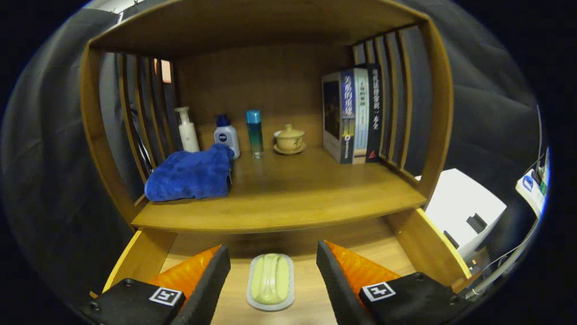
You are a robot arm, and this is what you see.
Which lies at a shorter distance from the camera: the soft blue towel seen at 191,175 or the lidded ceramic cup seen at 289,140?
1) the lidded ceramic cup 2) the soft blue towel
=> 2
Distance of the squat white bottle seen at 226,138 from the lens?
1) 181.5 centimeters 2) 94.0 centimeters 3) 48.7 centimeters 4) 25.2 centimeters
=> 3
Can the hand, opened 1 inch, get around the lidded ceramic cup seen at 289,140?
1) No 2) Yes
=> 1
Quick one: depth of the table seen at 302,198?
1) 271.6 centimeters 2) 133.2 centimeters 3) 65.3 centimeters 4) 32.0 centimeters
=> 4
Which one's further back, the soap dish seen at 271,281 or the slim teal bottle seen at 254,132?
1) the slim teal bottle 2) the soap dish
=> 1
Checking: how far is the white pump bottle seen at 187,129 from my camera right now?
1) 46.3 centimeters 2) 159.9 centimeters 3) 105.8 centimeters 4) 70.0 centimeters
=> 1
